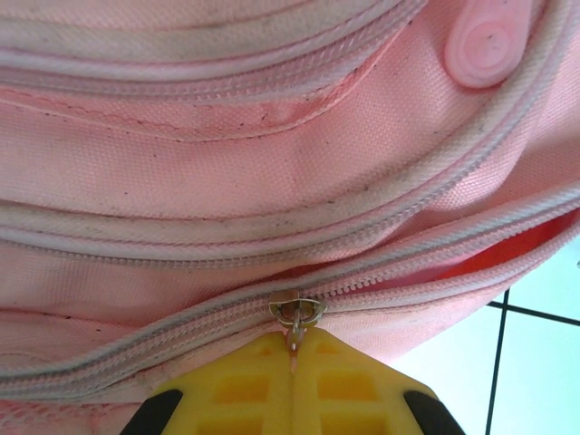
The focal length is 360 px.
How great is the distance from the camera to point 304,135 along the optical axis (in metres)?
0.095

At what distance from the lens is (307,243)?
0.320ft

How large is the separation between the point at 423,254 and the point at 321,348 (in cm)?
4.4

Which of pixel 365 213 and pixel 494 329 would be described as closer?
pixel 365 213

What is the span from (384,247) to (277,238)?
0.032m

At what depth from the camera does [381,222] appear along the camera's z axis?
0.097 metres

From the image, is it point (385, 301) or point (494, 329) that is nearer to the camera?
point (385, 301)

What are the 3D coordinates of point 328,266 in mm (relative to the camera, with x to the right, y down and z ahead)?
(12, 14, 105)

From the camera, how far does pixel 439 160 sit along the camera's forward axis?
93 millimetres

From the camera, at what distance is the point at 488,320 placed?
237mm

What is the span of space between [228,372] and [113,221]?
0.051 meters

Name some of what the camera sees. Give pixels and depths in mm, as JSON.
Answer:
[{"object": "student bag", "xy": [272, 163], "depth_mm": 95}]

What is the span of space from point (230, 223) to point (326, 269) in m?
0.031

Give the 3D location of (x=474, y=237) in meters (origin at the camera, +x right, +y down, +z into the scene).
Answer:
(0.054, 0.005, 0.104)

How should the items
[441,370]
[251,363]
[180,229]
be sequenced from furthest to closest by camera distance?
[441,370] > [180,229] > [251,363]

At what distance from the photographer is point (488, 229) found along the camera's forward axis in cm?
10.3

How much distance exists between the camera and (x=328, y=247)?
0.323 ft

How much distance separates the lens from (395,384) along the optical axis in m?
0.065
